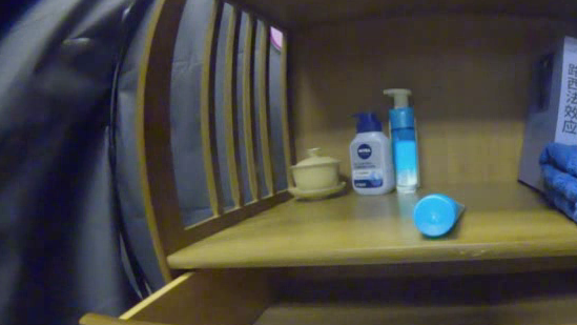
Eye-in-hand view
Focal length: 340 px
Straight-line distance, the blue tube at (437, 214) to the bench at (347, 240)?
7.5 centimetres.
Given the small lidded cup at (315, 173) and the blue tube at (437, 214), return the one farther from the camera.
The small lidded cup.
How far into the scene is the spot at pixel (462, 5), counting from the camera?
49.8 centimetres.
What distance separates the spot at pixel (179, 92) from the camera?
70.1 centimetres.
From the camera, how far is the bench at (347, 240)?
26.0 centimetres.
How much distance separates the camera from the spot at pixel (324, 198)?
51.3 centimetres.
